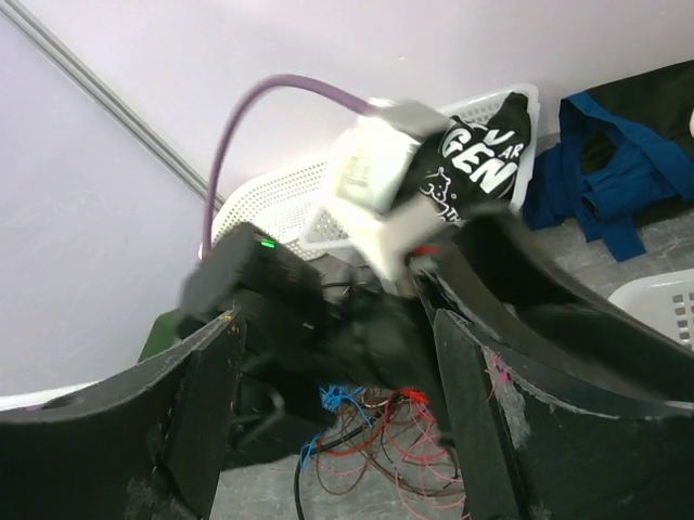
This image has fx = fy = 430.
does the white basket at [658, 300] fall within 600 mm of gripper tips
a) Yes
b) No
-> a)
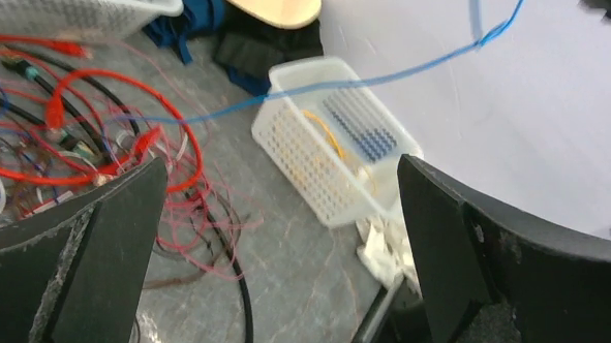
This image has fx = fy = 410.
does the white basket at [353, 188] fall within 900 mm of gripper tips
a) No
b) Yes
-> b)
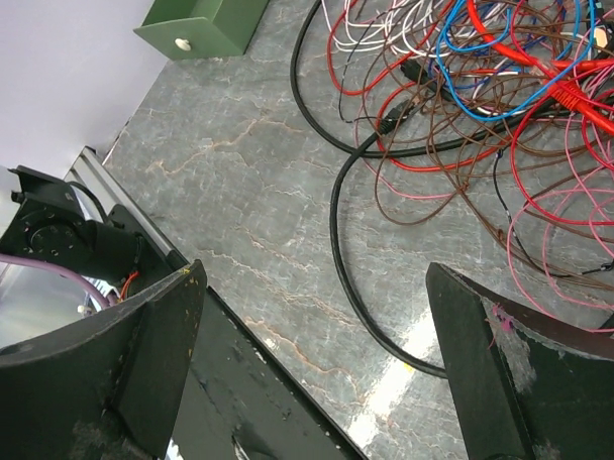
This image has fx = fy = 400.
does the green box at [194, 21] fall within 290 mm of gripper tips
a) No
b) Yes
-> a)
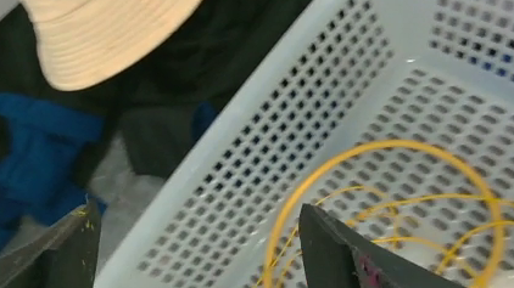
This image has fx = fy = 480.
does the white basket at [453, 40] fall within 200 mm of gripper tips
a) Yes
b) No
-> b)
